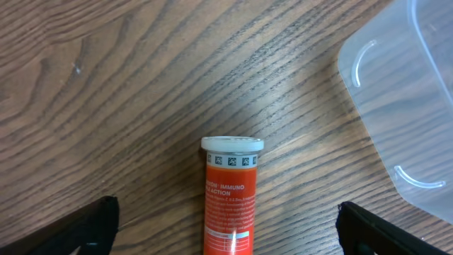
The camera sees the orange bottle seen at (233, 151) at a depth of 0.11 m.
